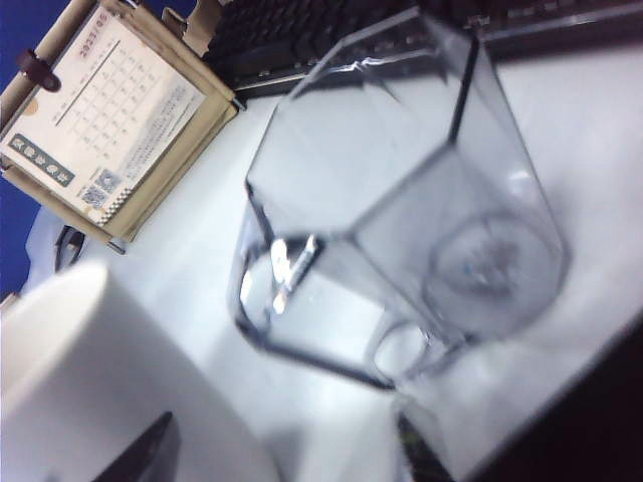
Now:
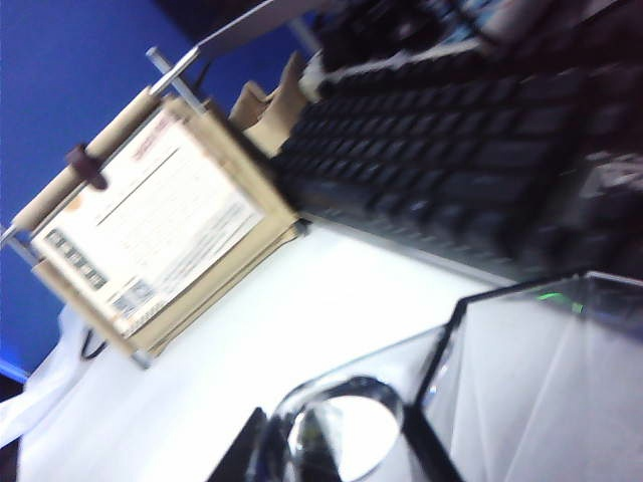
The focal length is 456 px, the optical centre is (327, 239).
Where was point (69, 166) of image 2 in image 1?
[21, 70]
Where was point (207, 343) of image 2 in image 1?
[176, 213]
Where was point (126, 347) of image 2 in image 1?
[103, 235]
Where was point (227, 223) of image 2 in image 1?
[174, 106]
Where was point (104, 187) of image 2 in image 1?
[57, 87]
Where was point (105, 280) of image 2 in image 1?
[72, 176]
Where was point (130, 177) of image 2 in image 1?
[79, 74]
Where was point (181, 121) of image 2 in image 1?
[117, 16]
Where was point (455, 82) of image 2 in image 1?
out of view
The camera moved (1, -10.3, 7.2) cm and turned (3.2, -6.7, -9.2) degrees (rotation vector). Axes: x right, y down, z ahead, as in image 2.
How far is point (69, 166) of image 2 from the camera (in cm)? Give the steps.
Match in image 1: (21, 70)
Lens distortion: small
With the camera's turn undone = (21, 70) rotated by (-3.2, 6.7, 9.2) degrees = (124, 69)
Parallax in y = 69 − 166 = -97 px
Pixels from centre = 69 − 239 = -170 px
Depth = (focal length × move down − pixels from centre × move ahead) / parallax = (456 × (-10.3) − (-170) × 7.2) / (-97) = (-4696.8 − (-1224)) / (-97) = -3472.8 / (-97) = 35.8 cm
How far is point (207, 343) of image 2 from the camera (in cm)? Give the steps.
Match in image 1: (176, 213)
Lens distortion: small
With the camera's turn undone = (176, 213) rotated by (-3.2, 6.7, 9.2) degrees = (237, 220)
Parallax in y = 220 − 343 = -123 px
Pixels from centre = 220 − 239 = -19 px
Depth = (focal length × move down − pixels from centre × move ahead) / parallax = (456 × (-10.3) − (-19) × 7.2) / (-123) = (-4696.8 − (-136.8)) / (-123) = -4560 / (-123) = 37.1 cm
